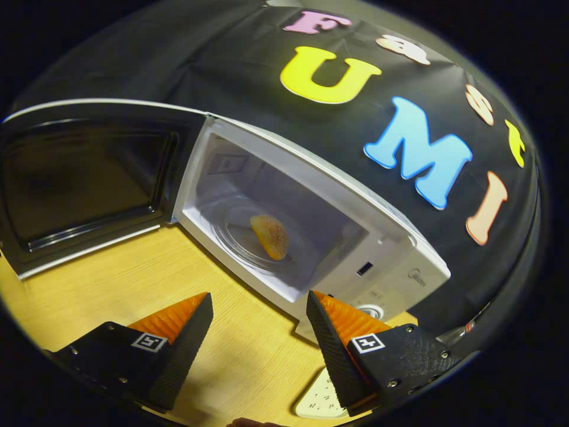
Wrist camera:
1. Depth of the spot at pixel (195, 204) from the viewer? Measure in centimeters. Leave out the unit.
33.0
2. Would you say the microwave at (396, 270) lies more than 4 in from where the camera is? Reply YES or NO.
YES
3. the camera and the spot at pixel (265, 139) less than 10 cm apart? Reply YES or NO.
NO
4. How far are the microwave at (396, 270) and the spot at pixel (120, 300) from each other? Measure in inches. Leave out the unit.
13.3
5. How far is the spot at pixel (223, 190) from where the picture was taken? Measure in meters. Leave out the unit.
0.402
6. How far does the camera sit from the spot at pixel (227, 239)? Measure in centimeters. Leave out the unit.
31.4
